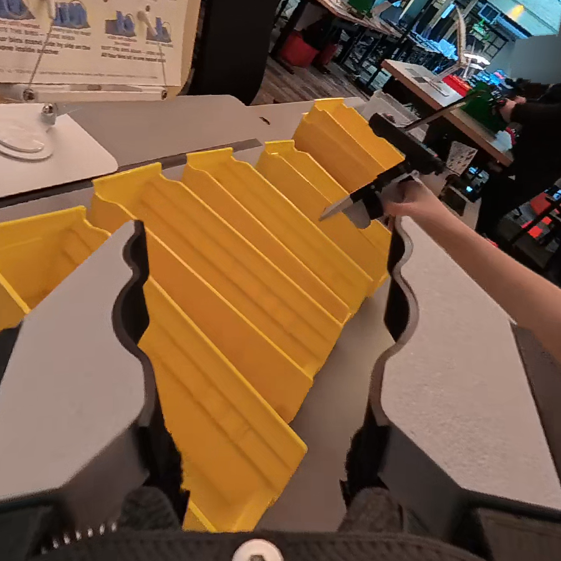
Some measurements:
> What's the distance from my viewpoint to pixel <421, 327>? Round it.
Maybe 9 cm.
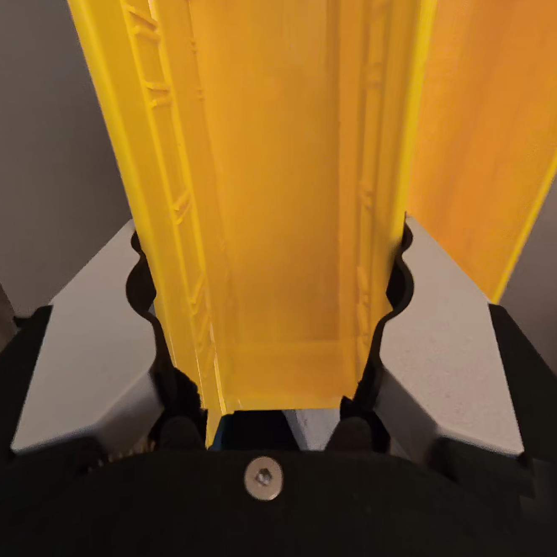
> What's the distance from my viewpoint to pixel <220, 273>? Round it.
Maybe 22 cm.
